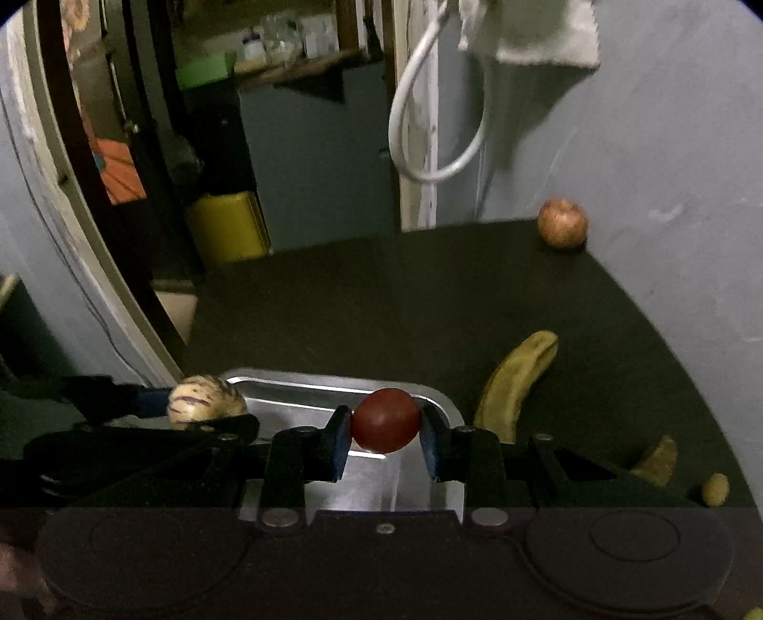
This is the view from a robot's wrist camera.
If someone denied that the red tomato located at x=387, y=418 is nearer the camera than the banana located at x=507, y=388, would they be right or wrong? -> wrong
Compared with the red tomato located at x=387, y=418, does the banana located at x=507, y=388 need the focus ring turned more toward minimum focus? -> no
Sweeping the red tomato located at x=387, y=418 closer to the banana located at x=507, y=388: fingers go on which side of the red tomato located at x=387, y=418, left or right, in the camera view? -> left
